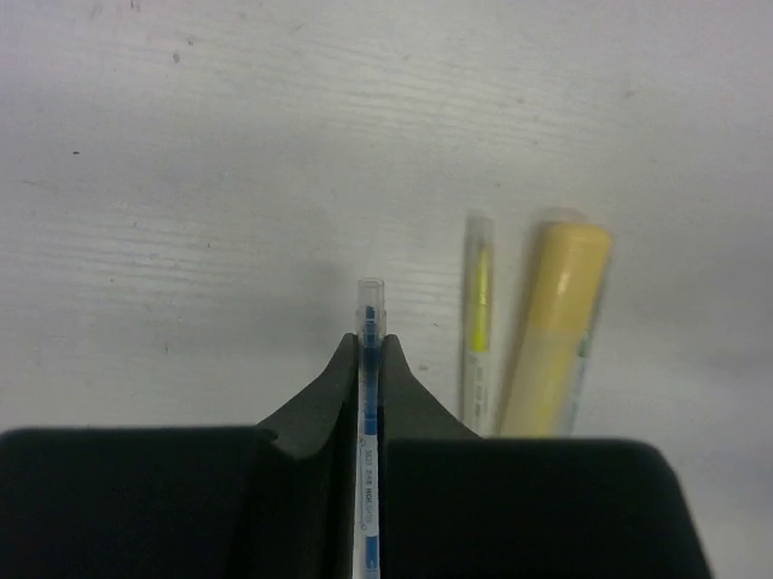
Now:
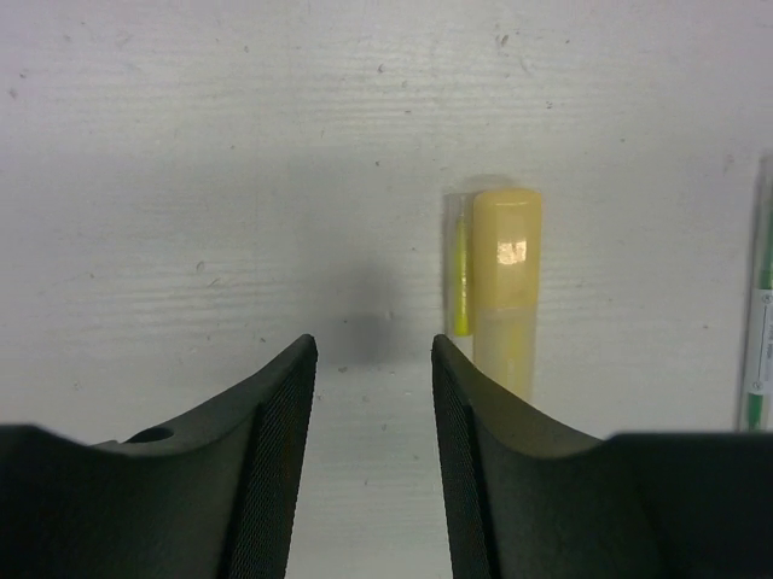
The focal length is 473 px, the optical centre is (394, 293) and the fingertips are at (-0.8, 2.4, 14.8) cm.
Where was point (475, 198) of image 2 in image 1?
[551, 228]
